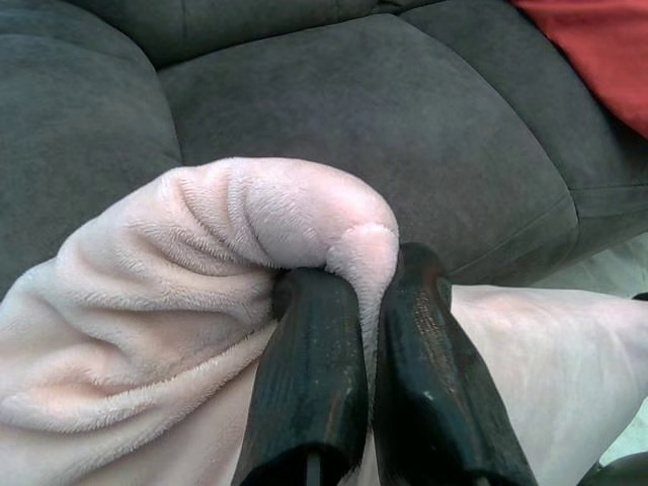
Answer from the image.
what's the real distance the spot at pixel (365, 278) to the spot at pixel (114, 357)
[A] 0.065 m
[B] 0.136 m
[A]
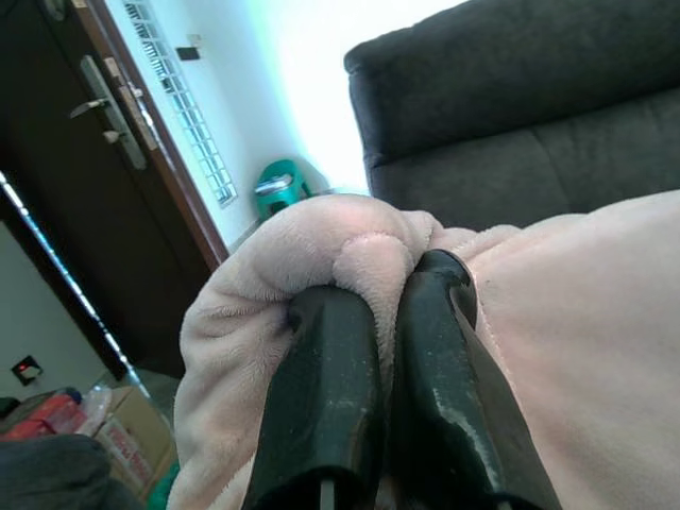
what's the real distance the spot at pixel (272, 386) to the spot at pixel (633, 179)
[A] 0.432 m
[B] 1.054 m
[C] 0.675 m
[C]
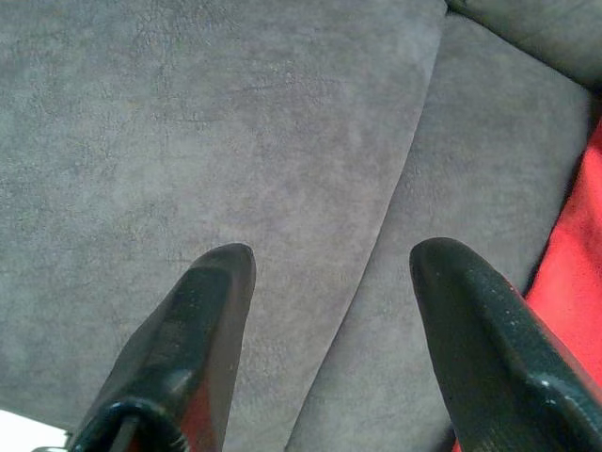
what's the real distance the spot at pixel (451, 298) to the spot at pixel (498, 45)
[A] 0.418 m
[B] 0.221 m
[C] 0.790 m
[A]
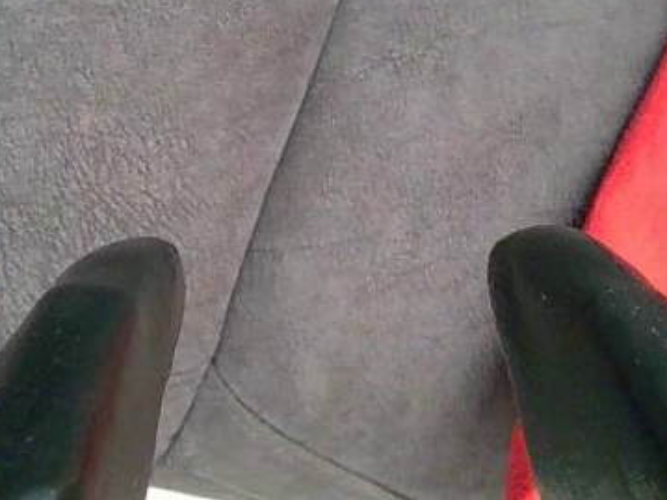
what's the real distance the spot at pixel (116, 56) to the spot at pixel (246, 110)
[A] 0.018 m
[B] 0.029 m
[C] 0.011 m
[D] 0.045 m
[D]
